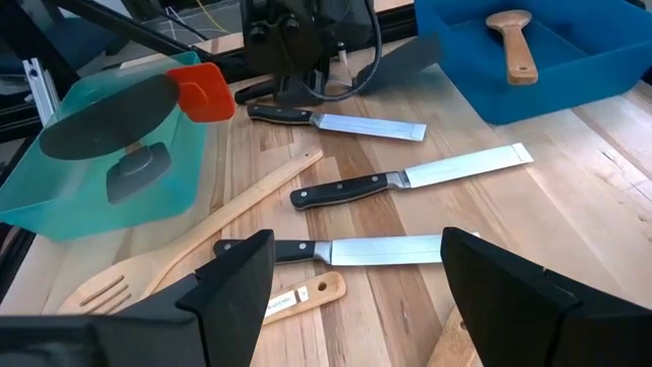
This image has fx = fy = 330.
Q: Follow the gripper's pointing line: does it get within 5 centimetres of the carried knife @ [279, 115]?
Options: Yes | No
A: No
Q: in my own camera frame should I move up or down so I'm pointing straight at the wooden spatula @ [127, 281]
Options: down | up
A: down
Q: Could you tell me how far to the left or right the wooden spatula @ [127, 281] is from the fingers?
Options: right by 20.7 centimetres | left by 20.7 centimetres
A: left by 20.7 centimetres
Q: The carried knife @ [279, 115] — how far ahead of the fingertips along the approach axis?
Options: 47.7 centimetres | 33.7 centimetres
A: 33.7 centimetres
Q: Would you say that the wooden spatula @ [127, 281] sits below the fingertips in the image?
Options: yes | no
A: yes
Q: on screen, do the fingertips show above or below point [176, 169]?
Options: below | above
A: below
